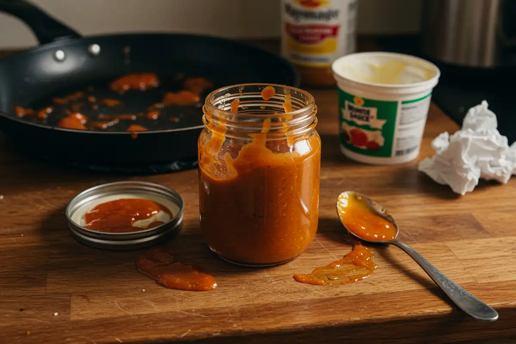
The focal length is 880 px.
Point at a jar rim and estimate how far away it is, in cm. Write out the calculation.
Pixel: (242, 85)
Edges: (206, 98), (314, 99)
Apparent span = sqrt((314 - 206)^2 + (99 - 98)^2) = 108 px
Actual span: about 7.0 cm
Depth = focal length * actual span / apparent span = 880 * 7.0 / 108 = 57.0 cm
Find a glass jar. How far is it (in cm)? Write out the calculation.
Pixel: (258, 173)
Edges: (258, 264), (260, 85)
Apparent span = sqrt((260 - 258)^2 + (264 - 85)^2) = 179 px
Actual span: about 11.4 cm
Depth = focal length * actual span / apparent span = 880 * 11.4 / 179 = 56.0 cm
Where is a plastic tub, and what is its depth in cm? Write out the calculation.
Pixel: (383, 105)
Edges: (376, 164), (389, 52)
Apparent span = sqrt((389 - 376)^2 + (164 - 52)^2) = 113 px
Actual span: about 9.1 cm
Depth = focal length * actual span / apparent span = 880 * 9.1 / 113 = 70.9 cm
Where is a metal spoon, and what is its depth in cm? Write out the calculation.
Pixel: (428, 268)
Edges: (343, 193), (495, 320)
Apparent span = sqrt((495 - 343)^2 + (320 - 193)^2) = 198 px
Actual span: about 12.2 cm
Depth = focal length * actual span / apparent span = 880 * 12.2 / 198 = 54.2 cm
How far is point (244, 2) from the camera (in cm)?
100.0
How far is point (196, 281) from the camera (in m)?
0.563
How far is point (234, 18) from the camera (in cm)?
100.9
